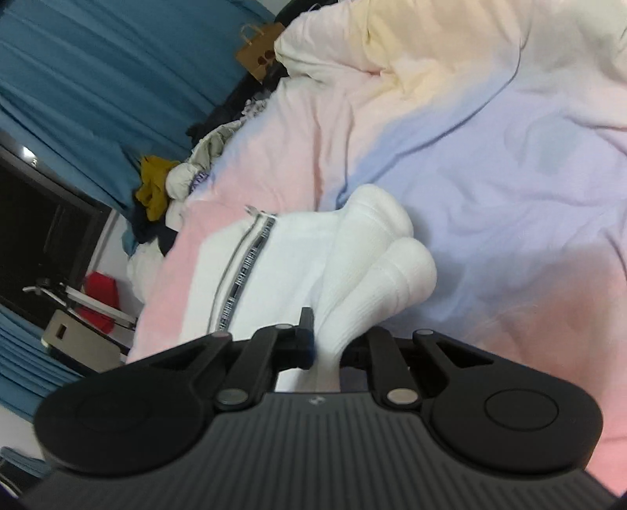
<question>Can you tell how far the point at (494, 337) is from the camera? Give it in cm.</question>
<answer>14 centimeters from the camera.</answer>
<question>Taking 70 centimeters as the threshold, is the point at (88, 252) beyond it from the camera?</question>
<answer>yes</answer>
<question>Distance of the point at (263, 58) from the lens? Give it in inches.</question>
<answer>It's 50 inches away.</answer>
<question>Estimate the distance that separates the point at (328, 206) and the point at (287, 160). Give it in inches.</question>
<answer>approx 4 inches</answer>
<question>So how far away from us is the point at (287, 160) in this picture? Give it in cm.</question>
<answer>Around 36 centimeters.</answer>
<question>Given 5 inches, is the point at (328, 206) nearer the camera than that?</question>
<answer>no</answer>
